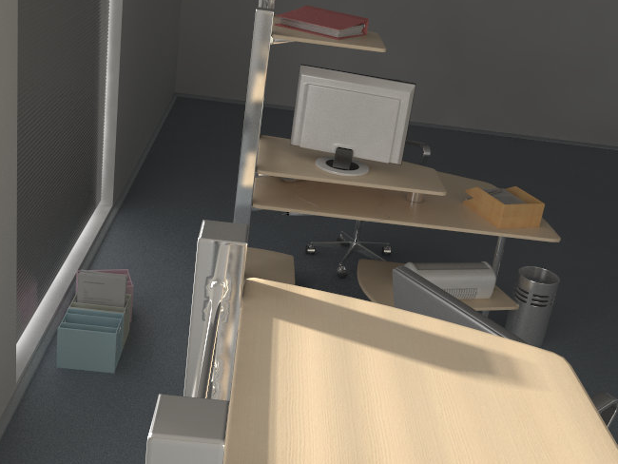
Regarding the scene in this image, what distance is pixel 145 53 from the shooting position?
590 cm

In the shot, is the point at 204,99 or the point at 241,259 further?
the point at 204,99

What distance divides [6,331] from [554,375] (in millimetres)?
2479

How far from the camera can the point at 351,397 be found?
105cm

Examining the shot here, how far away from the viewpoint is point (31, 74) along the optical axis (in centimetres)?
334

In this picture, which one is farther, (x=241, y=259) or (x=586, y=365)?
(x=586, y=365)

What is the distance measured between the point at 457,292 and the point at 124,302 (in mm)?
1575

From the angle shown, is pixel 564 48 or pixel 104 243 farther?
pixel 564 48

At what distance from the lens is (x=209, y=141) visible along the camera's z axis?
6.90 m

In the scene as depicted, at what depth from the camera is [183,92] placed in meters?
8.11

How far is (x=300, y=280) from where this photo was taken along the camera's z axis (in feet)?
15.5

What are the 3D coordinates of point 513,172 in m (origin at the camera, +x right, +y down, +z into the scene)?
(1.75, -0.51, 7.21)

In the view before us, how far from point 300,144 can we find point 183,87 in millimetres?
4540

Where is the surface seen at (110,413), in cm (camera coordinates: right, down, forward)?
(-79, 72, 338)

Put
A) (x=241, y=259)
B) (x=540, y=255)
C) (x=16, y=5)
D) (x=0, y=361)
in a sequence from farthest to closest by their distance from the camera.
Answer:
(x=540, y=255), (x=0, y=361), (x=16, y=5), (x=241, y=259)

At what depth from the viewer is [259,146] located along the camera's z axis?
394 cm

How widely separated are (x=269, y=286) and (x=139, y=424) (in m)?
2.23

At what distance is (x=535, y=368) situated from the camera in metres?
1.18

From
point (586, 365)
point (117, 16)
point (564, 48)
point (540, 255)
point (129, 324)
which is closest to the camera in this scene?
point (129, 324)

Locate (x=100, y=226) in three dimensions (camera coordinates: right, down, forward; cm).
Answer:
(-122, -3, 491)

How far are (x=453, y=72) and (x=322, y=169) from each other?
186 inches

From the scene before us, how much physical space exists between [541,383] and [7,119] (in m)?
2.25

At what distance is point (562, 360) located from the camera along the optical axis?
1213 millimetres
